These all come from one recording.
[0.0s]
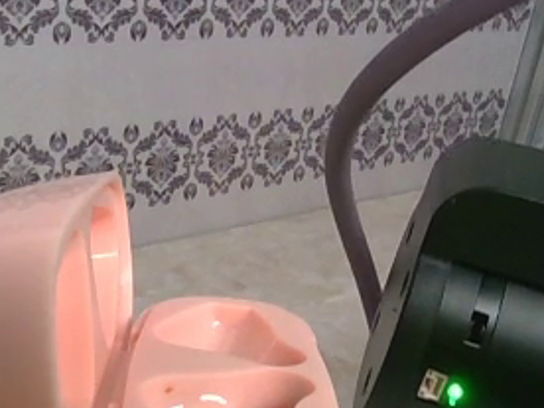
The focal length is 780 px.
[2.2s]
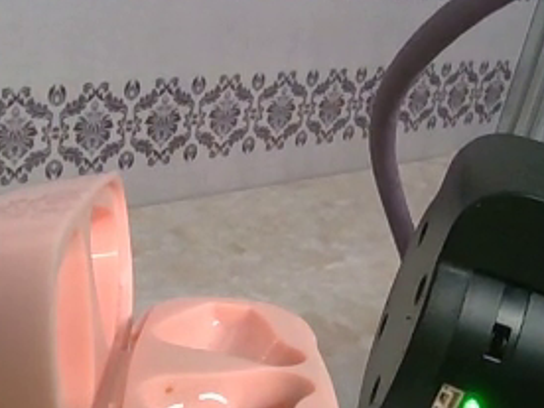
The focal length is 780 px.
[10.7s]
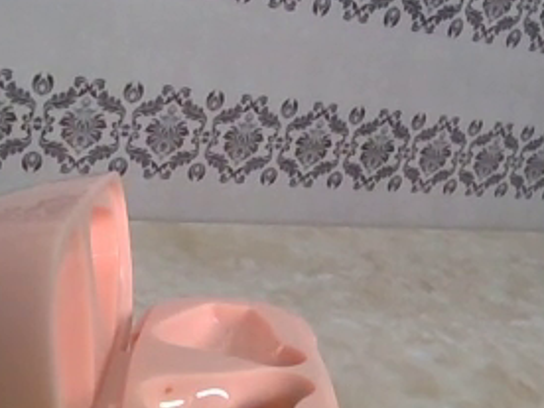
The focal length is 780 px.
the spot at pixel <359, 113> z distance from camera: 60 cm
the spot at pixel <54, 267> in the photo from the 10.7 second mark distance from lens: 6 cm
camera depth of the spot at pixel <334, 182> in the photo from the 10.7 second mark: 62 cm
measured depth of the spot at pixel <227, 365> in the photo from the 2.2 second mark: 8 cm
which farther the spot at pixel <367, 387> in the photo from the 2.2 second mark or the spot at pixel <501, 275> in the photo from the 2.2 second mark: the spot at pixel <367, 387> in the photo from the 2.2 second mark
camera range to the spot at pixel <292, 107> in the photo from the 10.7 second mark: 57 cm
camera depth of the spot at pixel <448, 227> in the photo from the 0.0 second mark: 16 cm
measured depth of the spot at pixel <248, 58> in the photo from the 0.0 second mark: 63 cm
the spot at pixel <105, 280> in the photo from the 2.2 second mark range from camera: 8 cm
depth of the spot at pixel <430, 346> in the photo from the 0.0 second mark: 16 cm
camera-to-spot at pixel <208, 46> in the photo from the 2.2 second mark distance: 59 cm
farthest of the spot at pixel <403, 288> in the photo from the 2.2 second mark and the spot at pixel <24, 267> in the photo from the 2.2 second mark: the spot at pixel <403, 288> in the photo from the 2.2 second mark
